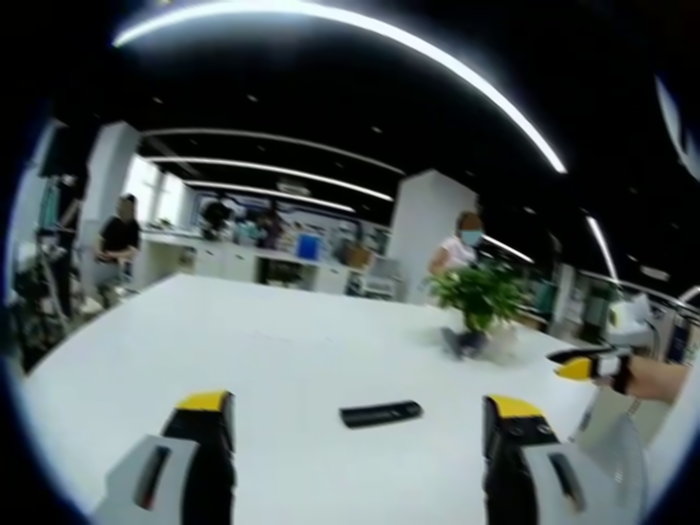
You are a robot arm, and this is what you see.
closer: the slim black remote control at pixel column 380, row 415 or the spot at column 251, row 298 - the slim black remote control at pixel column 380, row 415
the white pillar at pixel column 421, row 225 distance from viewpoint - 297.9 cm
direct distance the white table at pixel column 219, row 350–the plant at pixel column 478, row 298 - 77.5 cm
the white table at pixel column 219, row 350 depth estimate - 42.3 cm
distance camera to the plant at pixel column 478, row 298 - 71.7 cm
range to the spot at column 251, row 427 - 25.5 cm
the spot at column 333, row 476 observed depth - 20.9 cm
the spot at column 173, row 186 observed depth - 345.1 cm
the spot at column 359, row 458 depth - 25.1 cm
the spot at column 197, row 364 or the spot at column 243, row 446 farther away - the spot at column 197, row 364
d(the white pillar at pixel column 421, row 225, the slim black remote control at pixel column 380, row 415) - 291.9 cm
